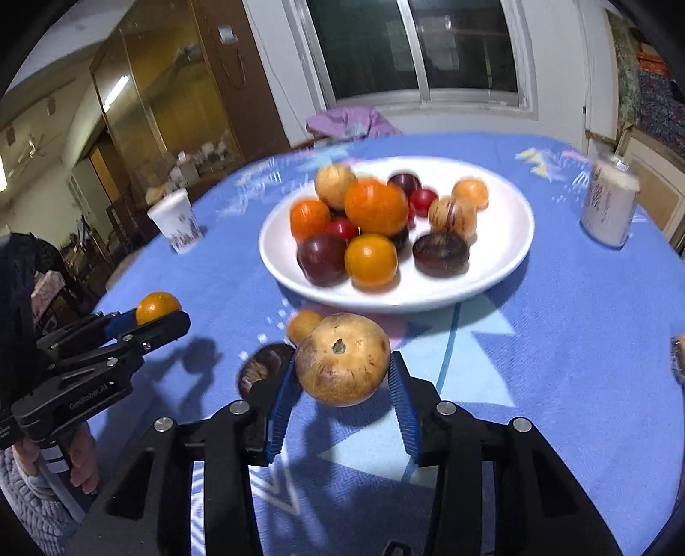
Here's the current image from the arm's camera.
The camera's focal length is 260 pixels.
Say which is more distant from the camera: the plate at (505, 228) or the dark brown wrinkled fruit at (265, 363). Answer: plate
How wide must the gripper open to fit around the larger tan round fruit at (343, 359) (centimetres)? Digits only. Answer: 4.3
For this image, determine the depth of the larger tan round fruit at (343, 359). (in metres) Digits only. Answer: 0.106
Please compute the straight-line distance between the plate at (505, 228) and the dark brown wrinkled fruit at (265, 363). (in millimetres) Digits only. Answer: 226
